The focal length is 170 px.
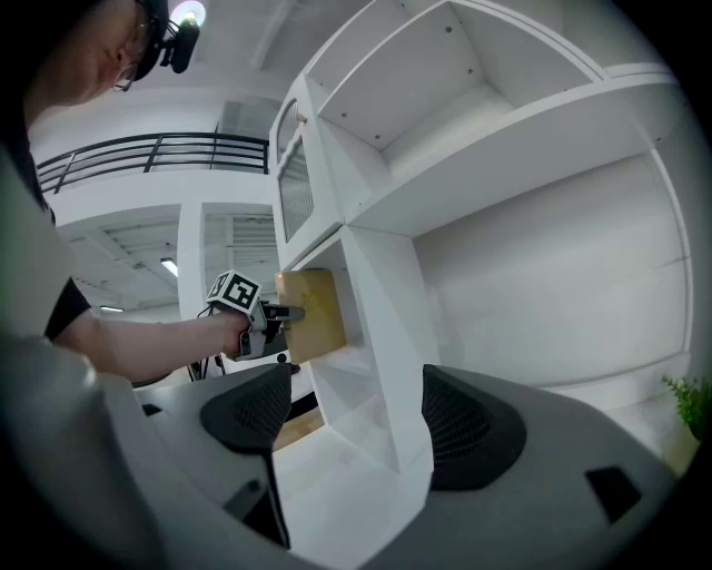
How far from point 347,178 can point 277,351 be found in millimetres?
855

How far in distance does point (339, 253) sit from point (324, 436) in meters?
0.523

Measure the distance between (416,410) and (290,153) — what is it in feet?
2.341

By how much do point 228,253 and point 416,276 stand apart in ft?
10.718

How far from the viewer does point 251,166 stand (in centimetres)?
183.3

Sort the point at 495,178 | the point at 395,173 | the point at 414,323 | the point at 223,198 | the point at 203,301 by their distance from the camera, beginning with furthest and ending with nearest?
the point at 223,198 → the point at 203,301 → the point at 395,173 → the point at 414,323 → the point at 495,178

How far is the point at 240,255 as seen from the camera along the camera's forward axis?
2774 millimetres

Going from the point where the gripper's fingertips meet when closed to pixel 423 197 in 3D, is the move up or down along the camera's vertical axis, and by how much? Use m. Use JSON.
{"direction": "up", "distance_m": 0.182}

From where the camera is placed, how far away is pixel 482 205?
28.6 centimetres

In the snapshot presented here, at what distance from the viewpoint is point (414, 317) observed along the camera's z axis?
34.6cm

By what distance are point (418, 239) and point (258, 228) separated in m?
2.582

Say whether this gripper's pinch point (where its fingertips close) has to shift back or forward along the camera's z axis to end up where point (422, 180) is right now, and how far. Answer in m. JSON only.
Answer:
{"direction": "forward", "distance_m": 0.079}

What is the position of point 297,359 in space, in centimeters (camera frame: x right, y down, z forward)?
(-14.0, 18.0, 37.2)

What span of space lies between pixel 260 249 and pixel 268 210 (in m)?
1.298

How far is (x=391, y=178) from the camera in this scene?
450 mm

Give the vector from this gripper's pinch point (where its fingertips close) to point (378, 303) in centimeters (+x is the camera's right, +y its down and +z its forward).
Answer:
(4.5, -1.9, 17.6)

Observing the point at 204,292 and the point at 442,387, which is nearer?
the point at 442,387

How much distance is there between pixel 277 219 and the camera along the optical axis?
474mm

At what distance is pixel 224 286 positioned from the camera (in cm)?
24.9

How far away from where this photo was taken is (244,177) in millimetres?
1545

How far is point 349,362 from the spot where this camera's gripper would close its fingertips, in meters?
0.245

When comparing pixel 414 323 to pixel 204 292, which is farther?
pixel 204 292

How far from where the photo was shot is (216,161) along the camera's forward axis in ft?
5.097

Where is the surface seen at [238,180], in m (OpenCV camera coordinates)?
(-1.320, -1.155, 1.497)

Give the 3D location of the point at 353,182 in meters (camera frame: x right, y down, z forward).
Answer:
(-0.006, -0.210, 0.317)

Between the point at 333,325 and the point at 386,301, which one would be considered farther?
the point at 333,325

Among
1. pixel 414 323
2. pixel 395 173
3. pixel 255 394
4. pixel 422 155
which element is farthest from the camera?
pixel 395 173
